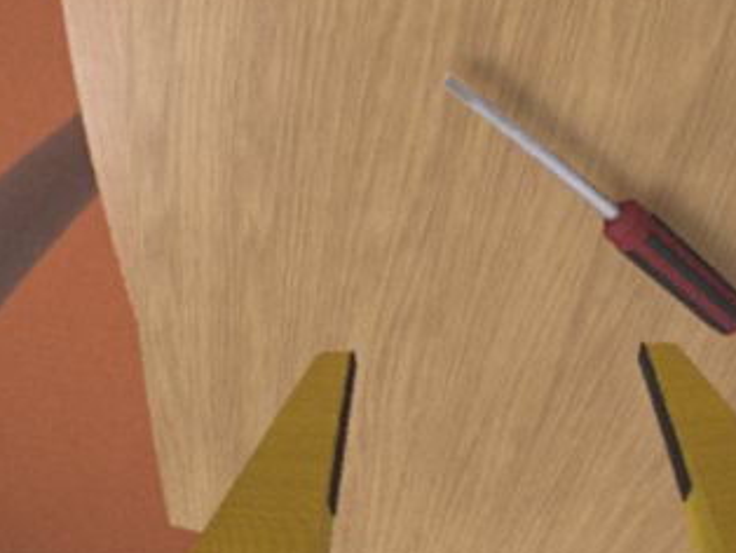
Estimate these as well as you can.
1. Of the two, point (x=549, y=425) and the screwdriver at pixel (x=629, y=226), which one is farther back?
point (x=549, y=425)
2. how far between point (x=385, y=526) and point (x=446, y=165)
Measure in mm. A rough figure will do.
195
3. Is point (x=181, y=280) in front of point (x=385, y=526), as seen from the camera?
yes
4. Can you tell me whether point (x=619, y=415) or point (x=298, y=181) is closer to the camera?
point (x=298, y=181)
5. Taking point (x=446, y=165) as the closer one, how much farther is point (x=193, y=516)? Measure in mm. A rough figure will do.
127
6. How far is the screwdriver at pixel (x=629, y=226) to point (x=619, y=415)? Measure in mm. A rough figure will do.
103
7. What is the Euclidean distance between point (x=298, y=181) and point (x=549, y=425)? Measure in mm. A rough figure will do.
144
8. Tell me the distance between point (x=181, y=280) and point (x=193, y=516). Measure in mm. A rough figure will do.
158
